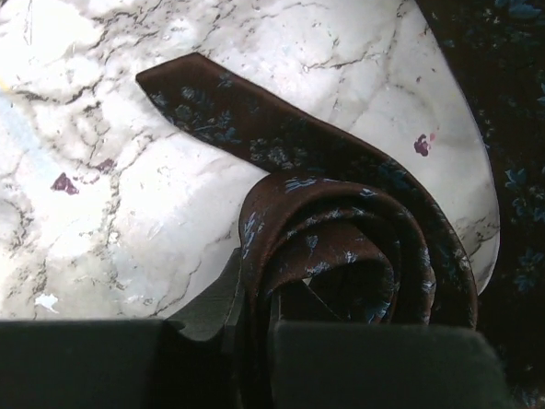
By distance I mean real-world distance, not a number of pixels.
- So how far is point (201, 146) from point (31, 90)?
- approx. 65 mm
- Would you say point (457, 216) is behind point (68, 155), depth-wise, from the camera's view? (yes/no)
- yes
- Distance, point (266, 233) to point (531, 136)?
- approx. 121 mm
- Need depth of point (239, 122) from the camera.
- approx. 144 mm
